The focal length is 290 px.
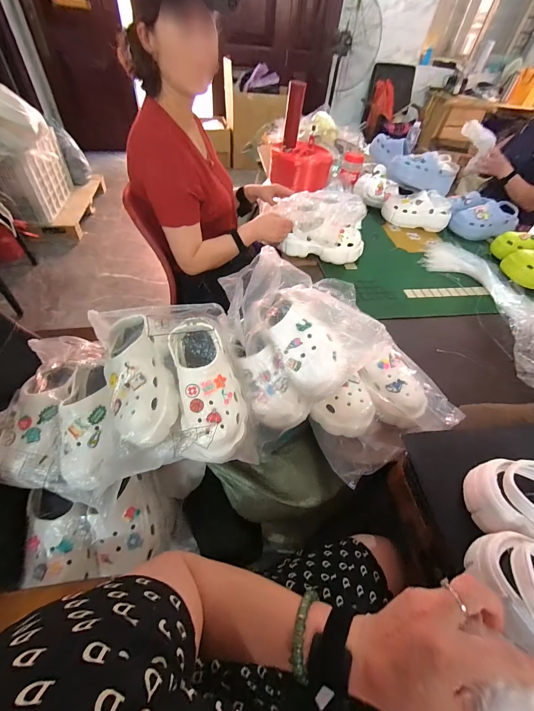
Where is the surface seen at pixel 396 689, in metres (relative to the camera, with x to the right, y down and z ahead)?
(0.101, 0.261, 0.229)

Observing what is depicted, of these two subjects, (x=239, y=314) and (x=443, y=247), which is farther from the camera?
(x=443, y=247)

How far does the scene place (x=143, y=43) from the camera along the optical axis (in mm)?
645

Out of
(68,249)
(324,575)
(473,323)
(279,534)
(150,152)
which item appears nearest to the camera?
(324,575)

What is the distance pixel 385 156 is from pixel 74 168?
2151mm

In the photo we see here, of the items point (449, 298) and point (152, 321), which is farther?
point (449, 298)

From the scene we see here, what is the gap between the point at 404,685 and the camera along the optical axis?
22.6cm

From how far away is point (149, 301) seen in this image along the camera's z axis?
1806 mm

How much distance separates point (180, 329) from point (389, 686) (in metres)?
0.509

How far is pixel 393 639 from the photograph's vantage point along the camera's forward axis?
0.788 feet

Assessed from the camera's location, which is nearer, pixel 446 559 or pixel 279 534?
pixel 446 559

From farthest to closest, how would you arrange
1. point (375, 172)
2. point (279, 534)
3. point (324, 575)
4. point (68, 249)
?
1. point (68, 249)
2. point (375, 172)
3. point (279, 534)
4. point (324, 575)

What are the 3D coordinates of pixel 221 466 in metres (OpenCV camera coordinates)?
(-0.104, 0.255, 0.673)

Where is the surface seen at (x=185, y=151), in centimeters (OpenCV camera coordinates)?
(-21.1, -52.7, 75.6)

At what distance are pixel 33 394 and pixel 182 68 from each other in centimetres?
76.3

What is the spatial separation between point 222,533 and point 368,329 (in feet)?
1.930

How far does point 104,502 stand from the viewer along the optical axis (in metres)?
0.497

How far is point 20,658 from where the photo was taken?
0.493 ft

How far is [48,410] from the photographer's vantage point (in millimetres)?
517

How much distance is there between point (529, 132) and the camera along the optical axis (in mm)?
1392

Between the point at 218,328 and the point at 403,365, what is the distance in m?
0.388

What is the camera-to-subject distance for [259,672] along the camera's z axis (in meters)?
0.388

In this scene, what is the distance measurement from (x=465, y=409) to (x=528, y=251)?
66.1cm
